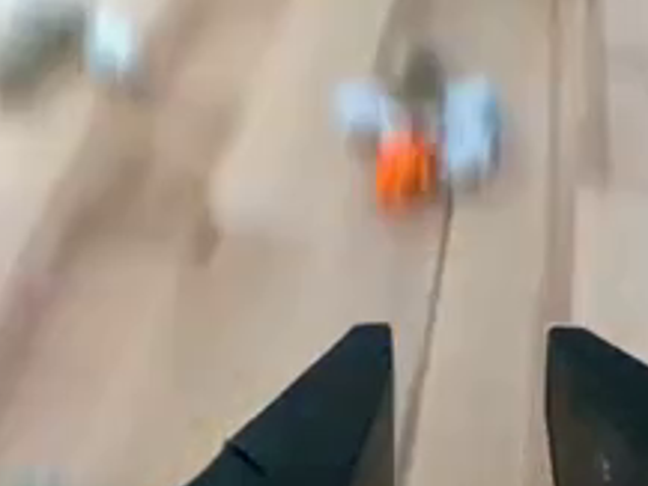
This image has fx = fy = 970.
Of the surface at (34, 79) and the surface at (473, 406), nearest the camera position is the surface at (473, 406).
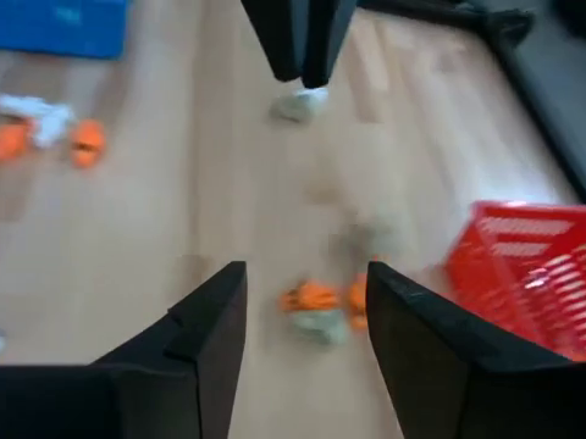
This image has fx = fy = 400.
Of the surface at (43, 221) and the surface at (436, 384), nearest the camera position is the surface at (436, 384).
